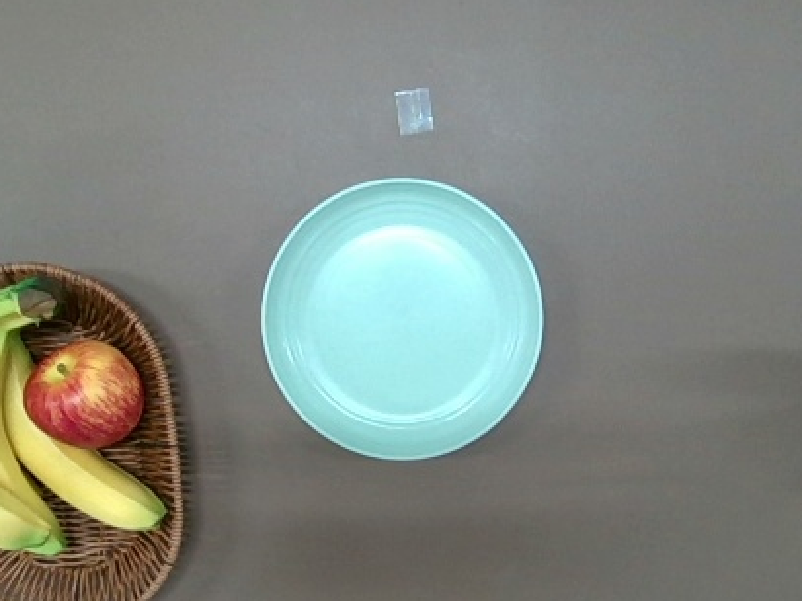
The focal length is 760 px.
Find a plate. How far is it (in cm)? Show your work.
Position in the image: (402, 320)
Edge pixels: (260, 319), (545, 319)
Apparent size = 545 - 260 = 285 px
True size ~ 19.9 cm
Distance = focal length * true size / apparent size = 760 * 19.9 / 285 = 53.1 cm
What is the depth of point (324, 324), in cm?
55.1
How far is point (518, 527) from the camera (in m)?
0.570
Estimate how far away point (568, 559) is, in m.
0.571
